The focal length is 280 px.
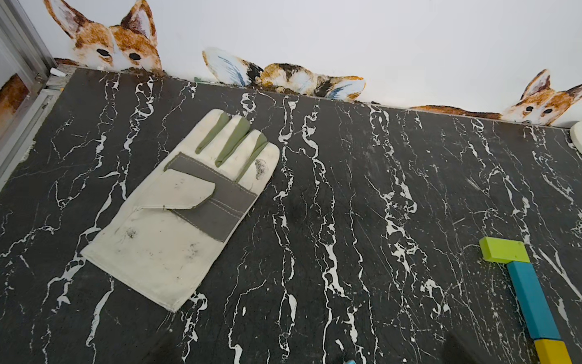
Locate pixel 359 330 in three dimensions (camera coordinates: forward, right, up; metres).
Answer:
(0.304, 0.078, -0.157)

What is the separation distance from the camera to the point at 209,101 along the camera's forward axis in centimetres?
46.3

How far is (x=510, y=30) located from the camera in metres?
0.433

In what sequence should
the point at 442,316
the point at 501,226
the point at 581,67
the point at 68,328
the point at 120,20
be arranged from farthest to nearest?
the point at 581,67 → the point at 120,20 → the point at 501,226 → the point at 442,316 → the point at 68,328

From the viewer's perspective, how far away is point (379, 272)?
341 mm

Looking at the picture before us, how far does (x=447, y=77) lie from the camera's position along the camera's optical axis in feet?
1.643

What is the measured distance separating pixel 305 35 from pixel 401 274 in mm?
368

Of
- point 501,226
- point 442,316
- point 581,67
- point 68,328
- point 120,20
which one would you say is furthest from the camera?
point 581,67

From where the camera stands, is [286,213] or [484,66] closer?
[286,213]

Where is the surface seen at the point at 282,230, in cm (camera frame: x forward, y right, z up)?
(35.7, -1.0, -5.8)

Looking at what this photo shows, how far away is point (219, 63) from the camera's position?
0.489 m

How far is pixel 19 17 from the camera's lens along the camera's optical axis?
43.0 cm

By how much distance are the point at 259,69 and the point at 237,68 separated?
0.039 m

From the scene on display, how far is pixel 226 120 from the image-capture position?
0.431m

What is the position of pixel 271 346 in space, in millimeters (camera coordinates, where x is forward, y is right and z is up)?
(287, -20, -160)

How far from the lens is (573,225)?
0.423 meters

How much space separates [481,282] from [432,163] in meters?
0.187

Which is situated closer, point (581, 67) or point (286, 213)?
point (286, 213)

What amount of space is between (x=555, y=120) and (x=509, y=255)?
419 millimetres

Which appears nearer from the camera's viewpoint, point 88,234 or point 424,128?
point 88,234

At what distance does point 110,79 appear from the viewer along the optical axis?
46.1 cm

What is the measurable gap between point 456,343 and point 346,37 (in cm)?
45.7

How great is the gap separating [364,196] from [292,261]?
0.470ft
